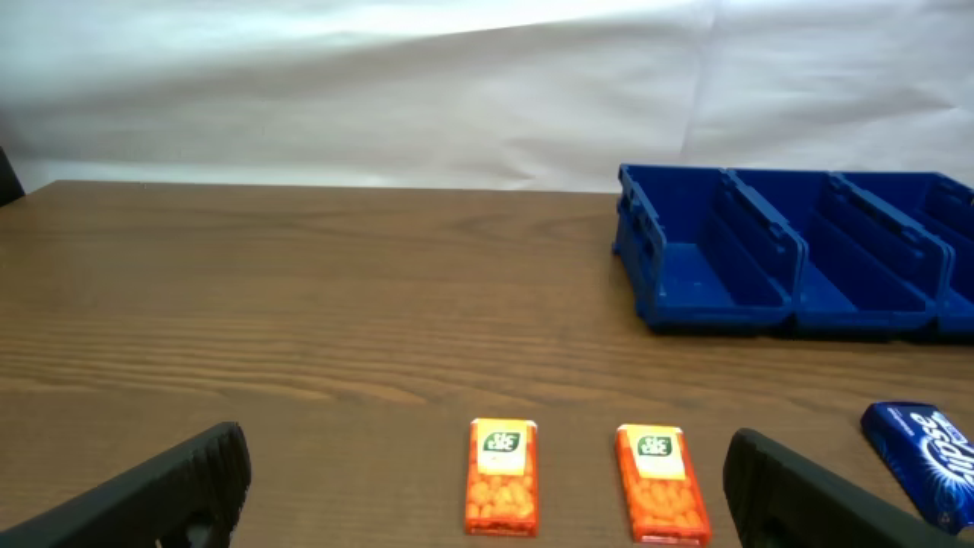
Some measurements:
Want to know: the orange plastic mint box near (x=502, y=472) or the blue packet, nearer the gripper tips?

the orange plastic mint box

